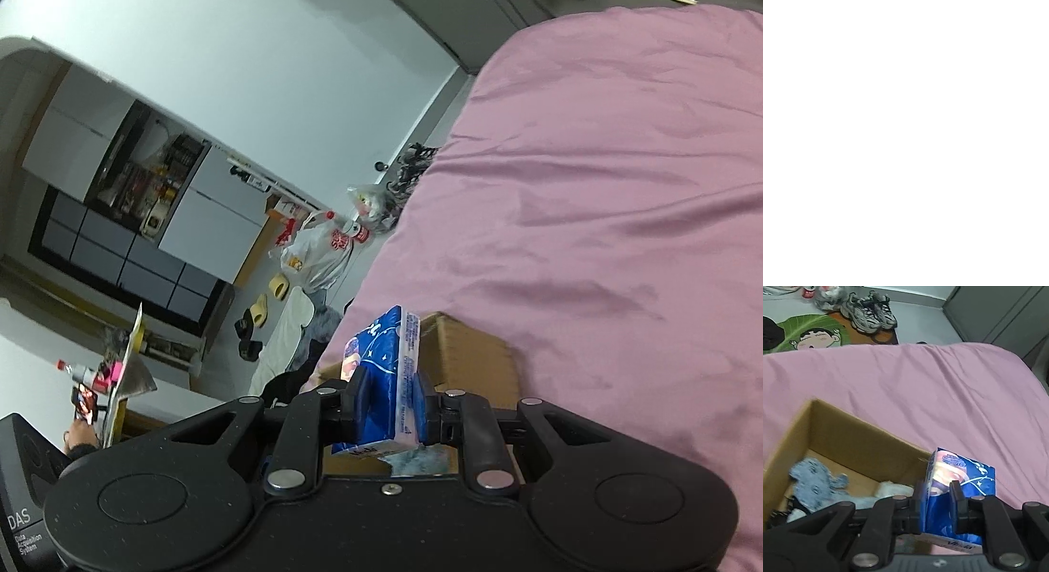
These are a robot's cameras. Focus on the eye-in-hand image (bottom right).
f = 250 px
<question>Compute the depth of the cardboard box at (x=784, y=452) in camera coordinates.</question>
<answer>204 mm</answer>
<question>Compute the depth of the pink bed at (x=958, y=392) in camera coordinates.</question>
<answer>442 mm</answer>
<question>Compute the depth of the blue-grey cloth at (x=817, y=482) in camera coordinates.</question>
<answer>248 mm</answer>
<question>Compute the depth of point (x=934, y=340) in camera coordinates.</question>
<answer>1323 mm</answer>
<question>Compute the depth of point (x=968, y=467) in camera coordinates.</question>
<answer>169 mm</answer>
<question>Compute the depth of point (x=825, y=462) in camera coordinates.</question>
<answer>289 mm</answer>
